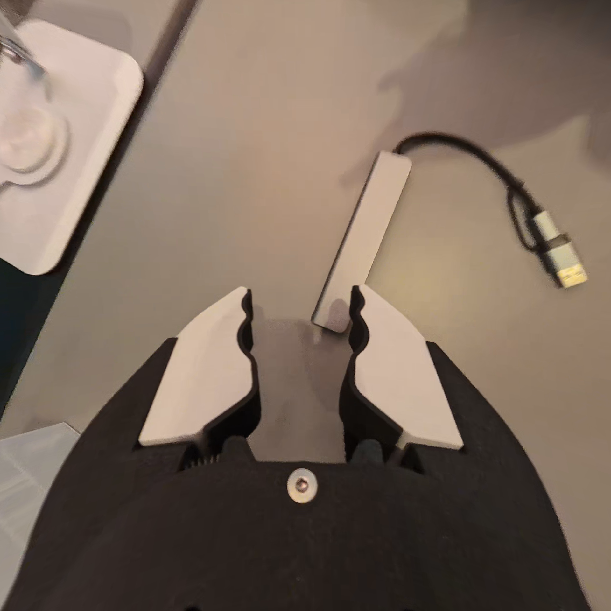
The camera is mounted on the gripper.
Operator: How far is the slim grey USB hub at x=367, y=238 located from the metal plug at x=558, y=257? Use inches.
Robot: 4.9in.
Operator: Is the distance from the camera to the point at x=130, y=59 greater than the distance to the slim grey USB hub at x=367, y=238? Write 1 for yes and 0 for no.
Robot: 1
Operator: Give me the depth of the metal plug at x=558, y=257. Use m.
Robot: 0.170m.
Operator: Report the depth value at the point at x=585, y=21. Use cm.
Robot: 18.1cm.
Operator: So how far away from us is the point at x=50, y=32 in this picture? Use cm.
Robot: 25.4cm.
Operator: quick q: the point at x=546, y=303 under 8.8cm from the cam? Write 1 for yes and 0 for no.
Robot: 0
